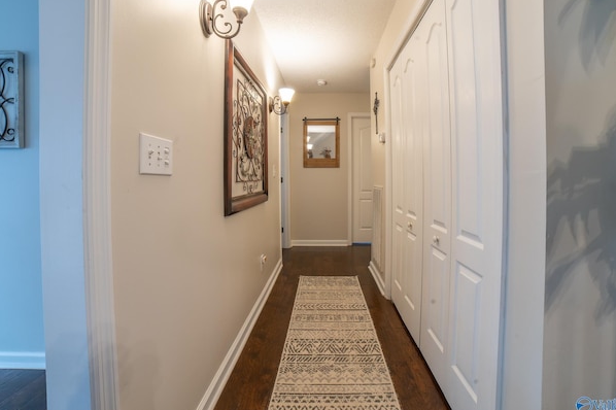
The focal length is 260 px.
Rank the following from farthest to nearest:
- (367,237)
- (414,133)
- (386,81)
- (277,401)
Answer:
(367,237) → (386,81) → (414,133) → (277,401)

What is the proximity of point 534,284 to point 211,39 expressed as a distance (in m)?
1.66

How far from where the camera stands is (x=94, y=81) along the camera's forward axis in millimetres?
629

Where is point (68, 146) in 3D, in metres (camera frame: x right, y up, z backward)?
(-0.57, 0.14, -0.63)

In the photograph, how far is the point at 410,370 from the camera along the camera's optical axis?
5.12ft

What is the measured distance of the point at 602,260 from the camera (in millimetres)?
752

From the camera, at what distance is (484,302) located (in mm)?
1002

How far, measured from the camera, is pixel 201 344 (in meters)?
1.23

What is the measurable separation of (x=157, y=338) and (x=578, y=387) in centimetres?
132

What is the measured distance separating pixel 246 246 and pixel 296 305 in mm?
813

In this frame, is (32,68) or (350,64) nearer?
(32,68)

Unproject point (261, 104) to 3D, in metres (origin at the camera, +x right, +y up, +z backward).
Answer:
(-0.43, 0.92, -2.39)

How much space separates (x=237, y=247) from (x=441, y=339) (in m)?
1.29

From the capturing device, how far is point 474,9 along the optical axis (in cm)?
101

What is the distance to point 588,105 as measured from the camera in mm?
729

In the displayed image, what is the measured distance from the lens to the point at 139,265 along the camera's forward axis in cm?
81

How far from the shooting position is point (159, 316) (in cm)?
92

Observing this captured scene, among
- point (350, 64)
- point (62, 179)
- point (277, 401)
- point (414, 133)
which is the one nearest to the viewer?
point (62, 179)

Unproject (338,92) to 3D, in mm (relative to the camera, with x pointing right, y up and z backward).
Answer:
(510, 1896, -4365)

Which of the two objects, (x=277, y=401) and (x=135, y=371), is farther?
(x=277, y=401)

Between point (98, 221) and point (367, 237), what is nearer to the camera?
point (98, 221)

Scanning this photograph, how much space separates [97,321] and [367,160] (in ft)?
14.1

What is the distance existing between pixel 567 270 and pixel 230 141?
1.55 m
